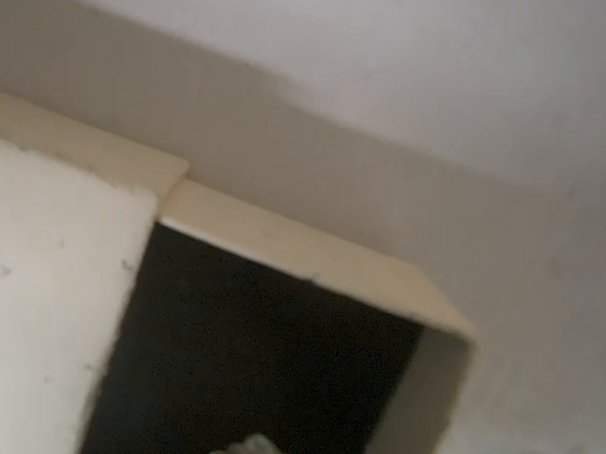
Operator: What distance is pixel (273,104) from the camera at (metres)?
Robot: I'd estimate 0.103 m.
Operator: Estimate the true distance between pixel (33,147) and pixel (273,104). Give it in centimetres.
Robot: About 5.0 cm, straight-line.
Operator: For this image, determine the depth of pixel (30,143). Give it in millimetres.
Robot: About 69 mm.
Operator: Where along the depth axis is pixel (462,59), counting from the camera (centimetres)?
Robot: Roughly 10.8 cm from the viewpoint.
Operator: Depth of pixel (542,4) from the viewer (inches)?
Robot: Roughly 4.3 in.
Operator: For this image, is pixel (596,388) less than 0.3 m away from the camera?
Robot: yes
